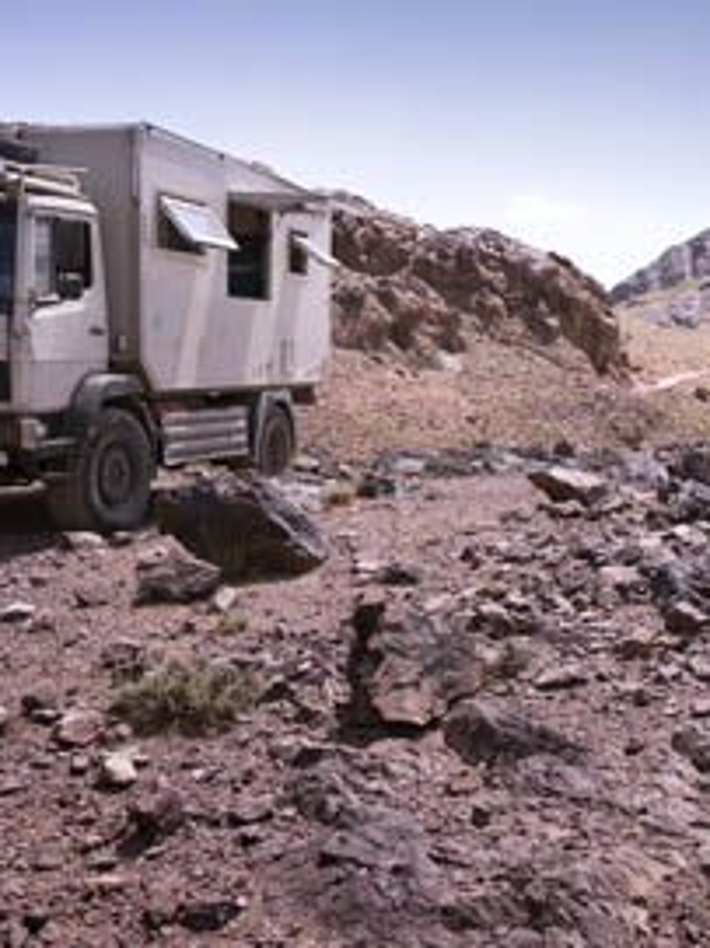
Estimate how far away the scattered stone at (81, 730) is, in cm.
591.8
